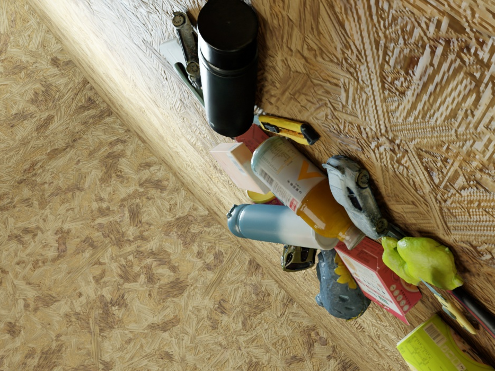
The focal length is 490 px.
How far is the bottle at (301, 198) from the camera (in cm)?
67.2
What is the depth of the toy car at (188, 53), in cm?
65.0
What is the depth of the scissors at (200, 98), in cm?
79.3
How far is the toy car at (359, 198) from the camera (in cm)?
58.2
